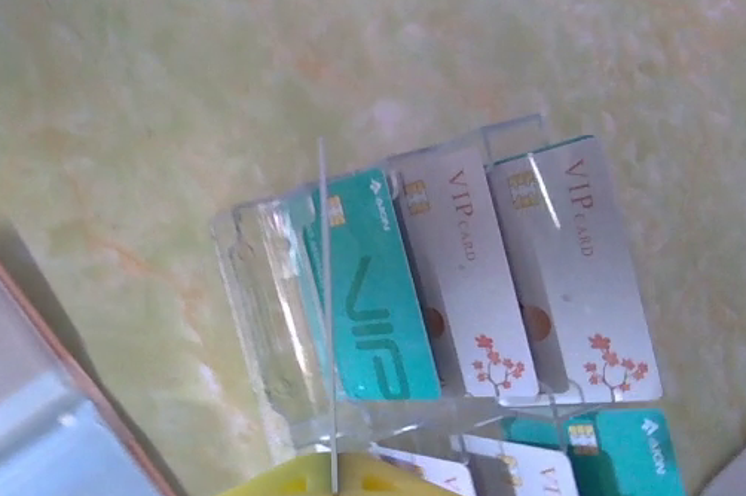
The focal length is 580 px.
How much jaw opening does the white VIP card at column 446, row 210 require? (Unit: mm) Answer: 30 millimeters
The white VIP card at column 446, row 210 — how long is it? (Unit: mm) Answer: 87 millimeters
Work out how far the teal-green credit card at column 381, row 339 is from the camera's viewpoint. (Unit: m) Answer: 0.207 meters
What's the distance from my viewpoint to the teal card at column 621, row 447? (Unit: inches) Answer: 7.5 inches
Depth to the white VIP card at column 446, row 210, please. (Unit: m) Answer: 0.192 meters
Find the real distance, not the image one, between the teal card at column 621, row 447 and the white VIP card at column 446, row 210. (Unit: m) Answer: 0.098 meters
